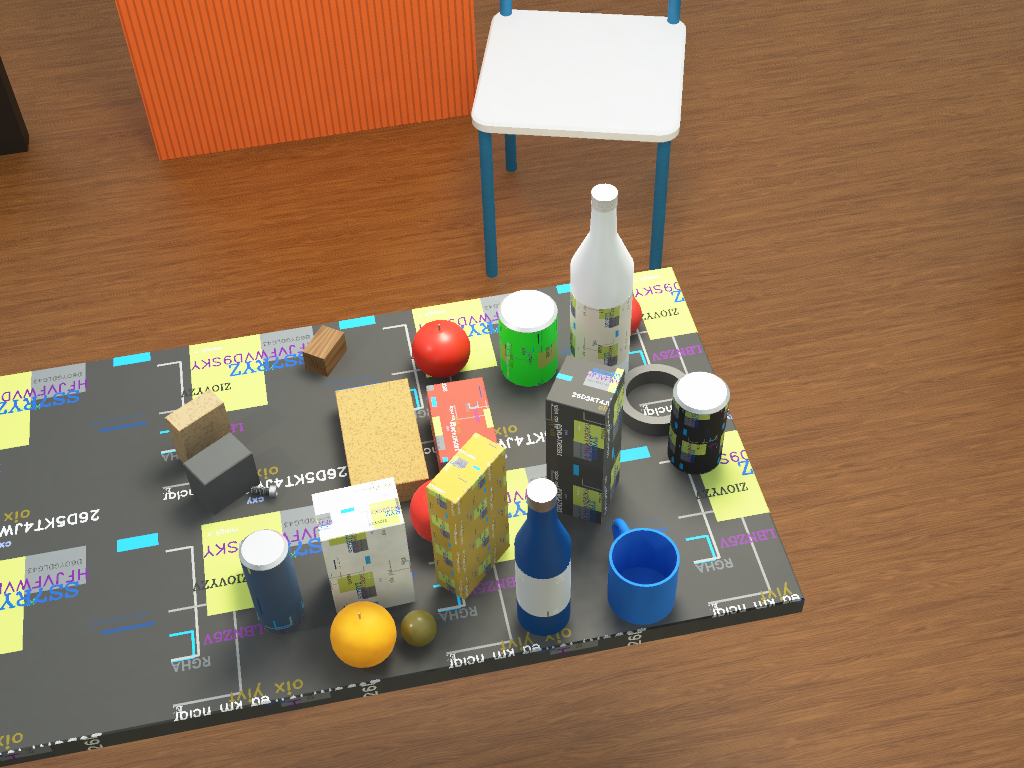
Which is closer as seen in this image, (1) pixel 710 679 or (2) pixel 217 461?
(2) pixel 217 461

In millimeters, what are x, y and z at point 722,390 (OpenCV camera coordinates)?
(245, 8, 1619)

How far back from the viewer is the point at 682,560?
1611 mm

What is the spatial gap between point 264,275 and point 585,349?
1712 mm

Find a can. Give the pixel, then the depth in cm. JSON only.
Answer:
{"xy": [698, 422], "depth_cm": 161.3}

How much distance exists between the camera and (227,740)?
250.8 cm

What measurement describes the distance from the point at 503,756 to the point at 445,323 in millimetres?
1019

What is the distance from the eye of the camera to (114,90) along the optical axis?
3.777 meters

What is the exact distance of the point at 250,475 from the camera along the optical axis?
5.496ft

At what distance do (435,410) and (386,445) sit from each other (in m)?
0.073

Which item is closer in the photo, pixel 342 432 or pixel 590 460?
pixel 590 460

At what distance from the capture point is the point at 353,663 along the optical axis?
1.498m

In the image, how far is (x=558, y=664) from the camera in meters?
2.592

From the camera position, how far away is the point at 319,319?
3192 mm

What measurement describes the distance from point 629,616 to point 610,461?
0.583 feet

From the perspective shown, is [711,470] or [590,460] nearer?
[590,460]

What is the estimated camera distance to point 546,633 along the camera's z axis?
1.547 metres

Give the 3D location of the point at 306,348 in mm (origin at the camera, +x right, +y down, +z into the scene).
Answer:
(-266, -46, 1799)
